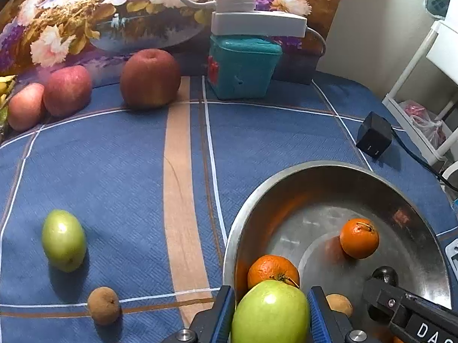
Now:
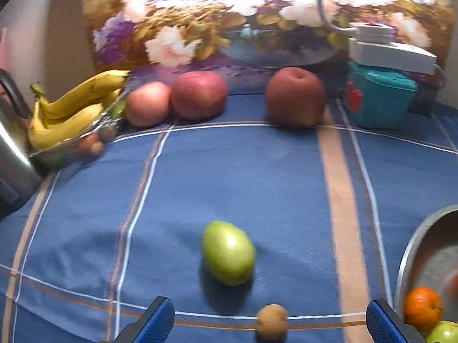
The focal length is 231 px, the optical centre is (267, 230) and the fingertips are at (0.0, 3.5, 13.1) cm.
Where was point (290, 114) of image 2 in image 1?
[141, 95]
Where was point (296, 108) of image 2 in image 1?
[145, 89]
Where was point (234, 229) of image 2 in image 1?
[66, 216]
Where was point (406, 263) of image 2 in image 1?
[236, 228]
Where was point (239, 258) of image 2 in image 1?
[65, 243]
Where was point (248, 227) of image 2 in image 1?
[87, 212]
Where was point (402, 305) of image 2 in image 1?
[233, 277]
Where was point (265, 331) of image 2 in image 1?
[95, 316]
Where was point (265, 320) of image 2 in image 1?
[92, 304]
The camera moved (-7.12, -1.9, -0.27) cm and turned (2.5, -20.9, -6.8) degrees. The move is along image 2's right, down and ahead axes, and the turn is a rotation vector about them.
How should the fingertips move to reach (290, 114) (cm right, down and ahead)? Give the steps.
Match in image 1: (141, 95)
Lens distortion: too large to triangulate
Depth by eye ≈ 24.0 cm
Right of the camera ≈ 2.6 cm
Down from the camera ≈ -13.4 cm
From the fingertips = (right, down, depth) − fingertips = (2.6, -13.4, 24.0) − (0.0, 3.5, 13.1) = (2.6, -16.9, 10.9) cm
Between the fingers? no
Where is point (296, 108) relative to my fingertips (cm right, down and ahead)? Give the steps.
Match in image 1: (145, 89)
Lens distortion: too large to triangulate
Depth by eye ≈ 23.4 cm
Right of the camera ≈ 3.2 cm
Down from the camera ≈ -13.8 cm
From the fingertips = (right, down, depth) − fingertips = (3.2, -13.8, 23.4) − (0.0, 3.5, 13.1) = (3.2, -17.3, 10.3) cm
Between the fingers? no
